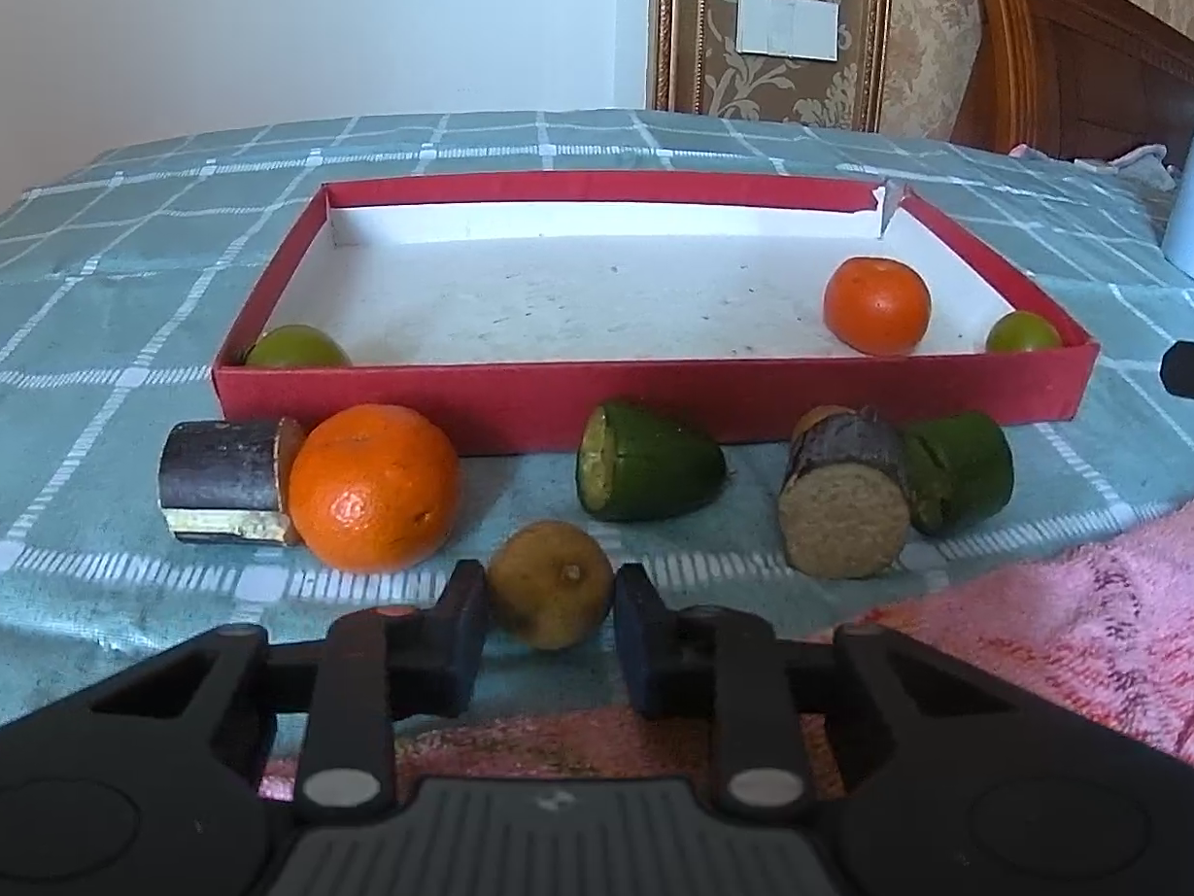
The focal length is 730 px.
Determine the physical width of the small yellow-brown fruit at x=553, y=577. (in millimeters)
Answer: 26
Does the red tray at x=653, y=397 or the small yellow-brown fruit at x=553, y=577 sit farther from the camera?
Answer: red tray
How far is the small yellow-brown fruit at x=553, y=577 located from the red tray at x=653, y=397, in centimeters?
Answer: 7.8
